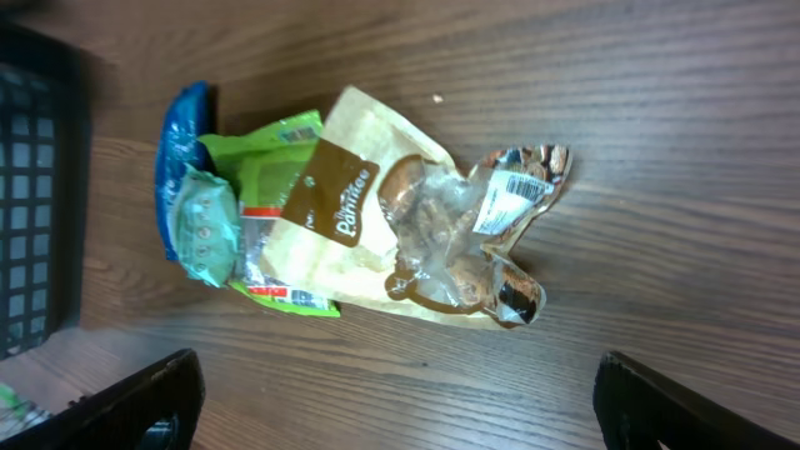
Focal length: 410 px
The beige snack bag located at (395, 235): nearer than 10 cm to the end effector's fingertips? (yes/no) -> No.
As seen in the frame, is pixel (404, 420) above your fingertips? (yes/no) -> No.
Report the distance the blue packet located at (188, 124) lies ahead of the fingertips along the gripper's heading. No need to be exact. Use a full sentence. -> The remaining forward travel before the fingers are even with the blue packet located at (188, 124) is 33 cm.
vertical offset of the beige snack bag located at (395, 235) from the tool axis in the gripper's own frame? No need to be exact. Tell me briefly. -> Shift 6 cm down.
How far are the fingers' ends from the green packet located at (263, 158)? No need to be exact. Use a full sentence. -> From the end effector fingertips to the green packet located at (263, 158) it is 30 cm.
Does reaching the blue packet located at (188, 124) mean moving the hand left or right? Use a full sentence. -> Aligning the TCP with the blue packet located at (188, 124) requires a shift to the left.
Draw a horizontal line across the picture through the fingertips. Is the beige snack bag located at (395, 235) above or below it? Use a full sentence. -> The beige snack bag located at (395, 235) appears above the fingertips in the picture.
